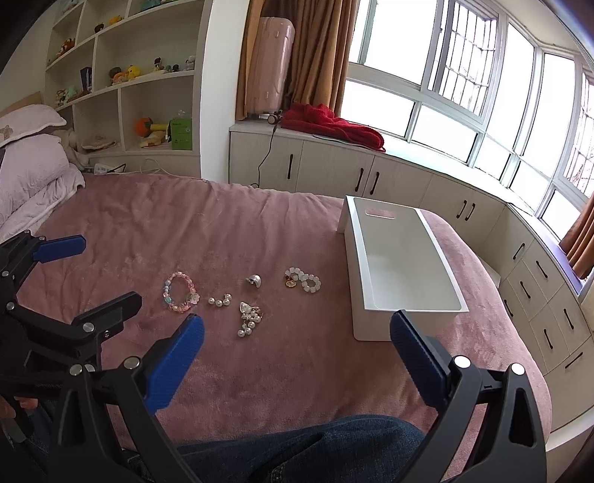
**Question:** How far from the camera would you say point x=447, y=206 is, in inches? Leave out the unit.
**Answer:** 45.0

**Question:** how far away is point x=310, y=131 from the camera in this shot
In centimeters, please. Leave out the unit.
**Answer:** 103.4

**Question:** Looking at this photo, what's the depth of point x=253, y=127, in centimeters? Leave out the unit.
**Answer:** 102.6

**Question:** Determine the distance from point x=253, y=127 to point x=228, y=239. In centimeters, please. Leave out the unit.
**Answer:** 77.8

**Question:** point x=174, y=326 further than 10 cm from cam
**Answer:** Yep

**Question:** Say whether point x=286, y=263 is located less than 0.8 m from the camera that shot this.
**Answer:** Yep

